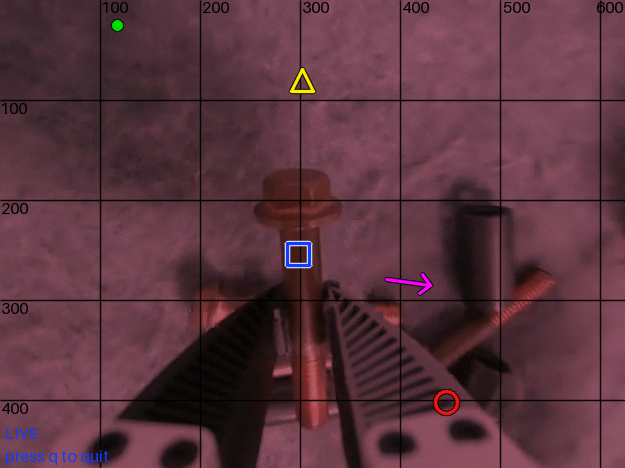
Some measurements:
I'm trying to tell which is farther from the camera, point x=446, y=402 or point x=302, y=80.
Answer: point x=302, y=80
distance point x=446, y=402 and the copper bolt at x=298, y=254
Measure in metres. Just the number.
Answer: 0.050
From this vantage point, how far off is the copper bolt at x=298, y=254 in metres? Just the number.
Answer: 0.116
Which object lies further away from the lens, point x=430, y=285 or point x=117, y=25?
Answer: point x=430, y=285
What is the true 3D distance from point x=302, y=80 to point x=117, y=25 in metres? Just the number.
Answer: 0.053
